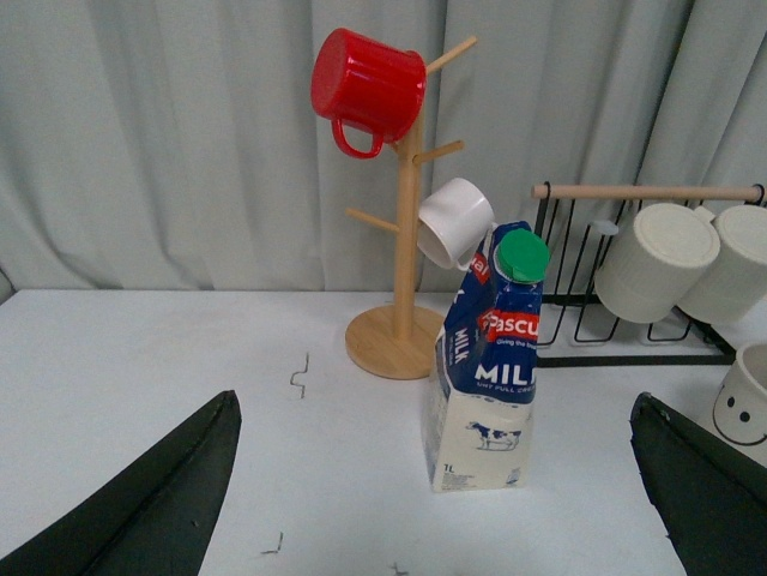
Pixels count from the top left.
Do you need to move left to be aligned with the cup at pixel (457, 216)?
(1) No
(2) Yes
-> 1
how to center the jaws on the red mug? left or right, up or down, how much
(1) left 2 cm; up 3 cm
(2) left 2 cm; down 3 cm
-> 1
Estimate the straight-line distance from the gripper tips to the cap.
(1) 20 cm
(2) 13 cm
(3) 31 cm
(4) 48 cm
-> 1
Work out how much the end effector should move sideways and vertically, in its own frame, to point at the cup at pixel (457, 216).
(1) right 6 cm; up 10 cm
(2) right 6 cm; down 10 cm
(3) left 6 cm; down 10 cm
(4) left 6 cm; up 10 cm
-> 2
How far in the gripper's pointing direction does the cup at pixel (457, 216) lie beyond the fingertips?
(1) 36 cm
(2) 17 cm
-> 1
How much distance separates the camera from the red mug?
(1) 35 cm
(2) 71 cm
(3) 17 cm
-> 1
